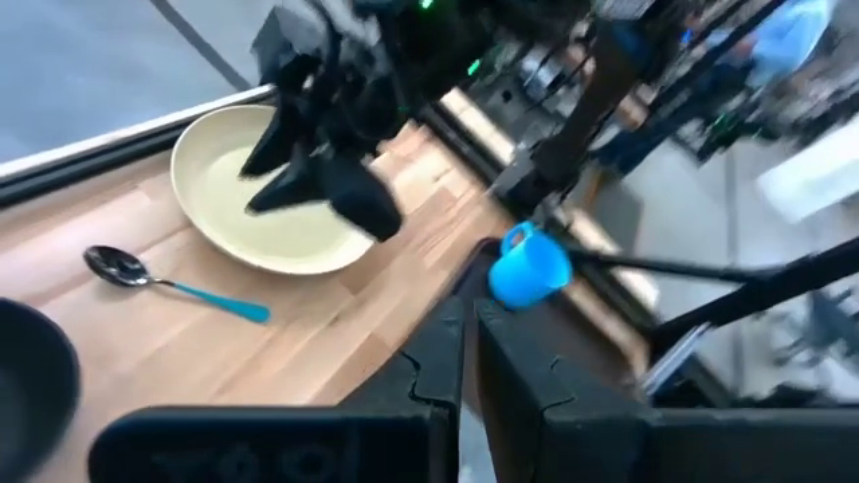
If the wrist camera were remounted upside down, on which side of the gripper would the spoon seen at (117, 267) show up in its photos, right or left? Answer: right
Moving the blue handle seen at (255, 313) away from the photo's centre by pushing: which side is the pusher on, right or left? Answer: right
When the wrist drifts right in the image from above the blue handle seen at (255, 313), is it going away from or toward the spoon seen at (117, 267)? Answer: away from
